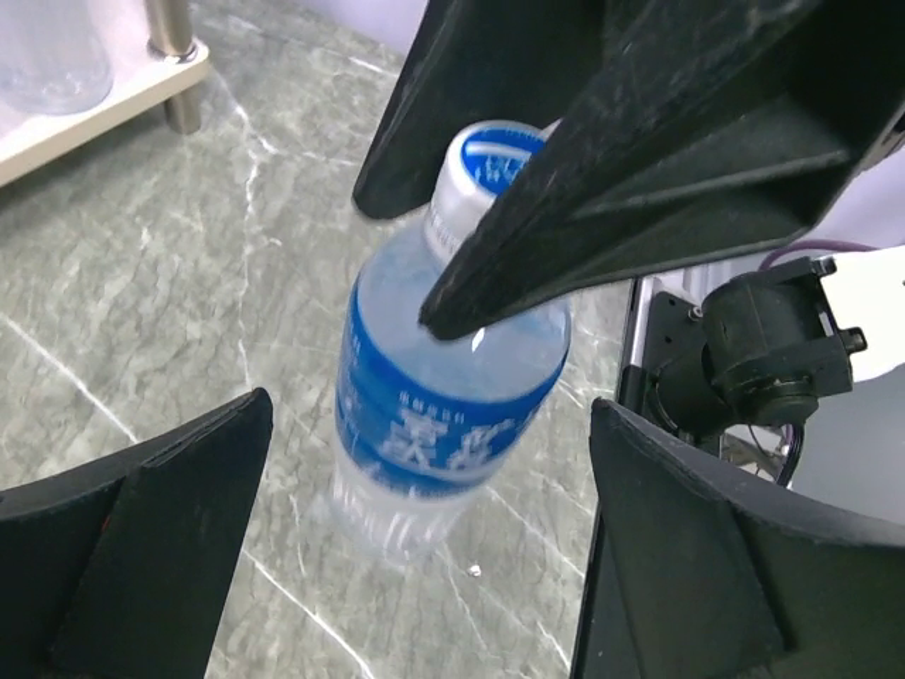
(1) In which direction and by how much should the end effector translate sideways to align with the metal leg at (180,38) (inches)? Format: JSON Count right as positive.
Solution: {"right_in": -6.8}
(2) How far forward along the gripper's pointing direction does the metal leg at (180,38) sit relative to the gripper's fingertips (inches)? Format: JSON
Solution: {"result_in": 11.6}
